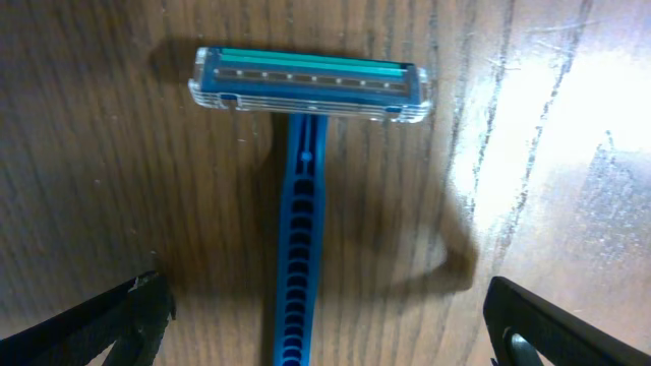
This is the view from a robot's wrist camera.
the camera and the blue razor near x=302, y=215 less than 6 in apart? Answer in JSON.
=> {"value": true}
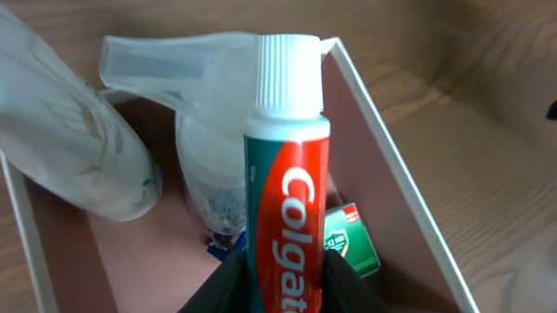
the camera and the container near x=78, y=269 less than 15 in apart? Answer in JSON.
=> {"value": true}
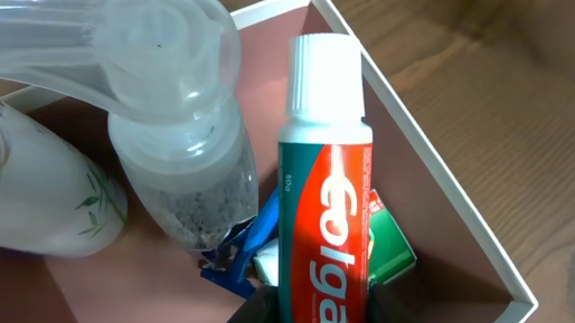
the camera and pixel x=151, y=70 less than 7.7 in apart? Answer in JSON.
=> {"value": true}
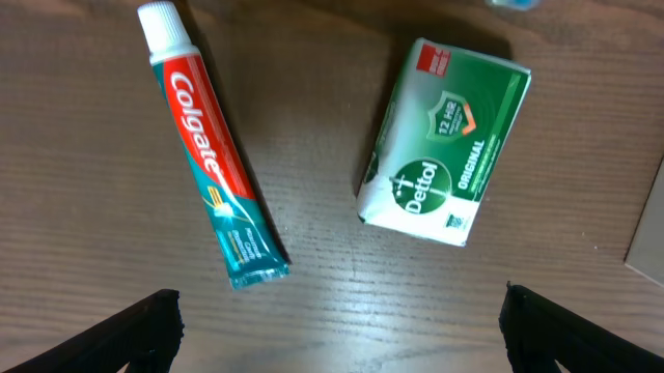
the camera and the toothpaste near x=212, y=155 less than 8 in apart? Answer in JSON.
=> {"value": true}
